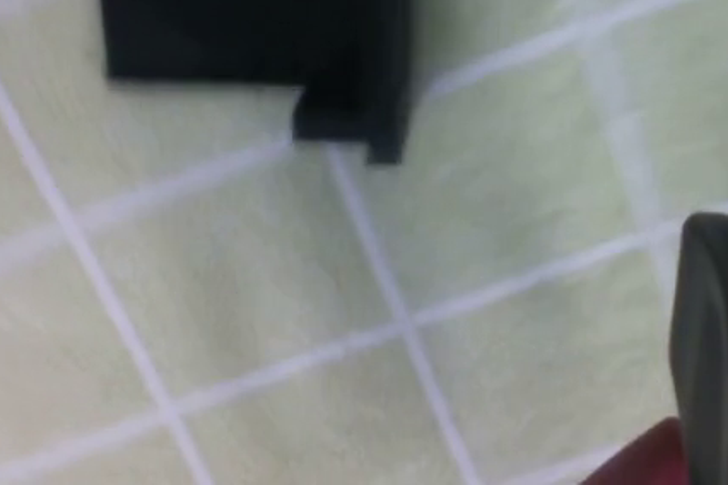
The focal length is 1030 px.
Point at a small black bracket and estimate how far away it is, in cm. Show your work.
Pixel: (250, 7)
Opposite edges: (103, 18), (414, 18)
Size in the image = 414 - 103 = 311 px
Physical size ≈ 5.3 cm
Distance = focal length × physical size / size in the image = 1030 × 5.3 / 311 = 17.6 cm
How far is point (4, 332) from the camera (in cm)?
20.3
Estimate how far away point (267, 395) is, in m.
0.205
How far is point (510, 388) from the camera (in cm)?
20.2
